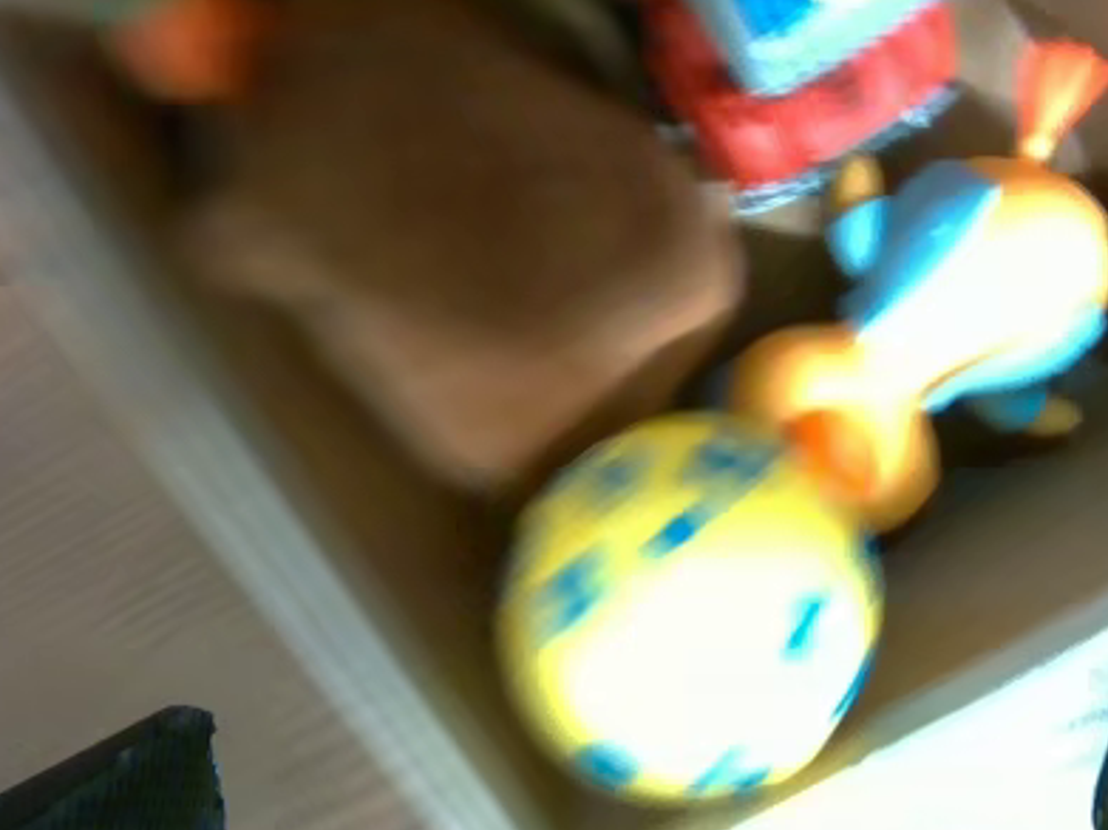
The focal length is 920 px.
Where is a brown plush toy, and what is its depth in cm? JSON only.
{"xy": [463, 216], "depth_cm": 16.1}
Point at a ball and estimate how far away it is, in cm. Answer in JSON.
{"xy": [690, 613], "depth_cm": 14.9}
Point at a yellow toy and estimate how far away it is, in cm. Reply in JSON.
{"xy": [981, 259], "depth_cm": 18.9}
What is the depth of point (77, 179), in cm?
14.3
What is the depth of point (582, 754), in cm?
16.2
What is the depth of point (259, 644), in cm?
26.2
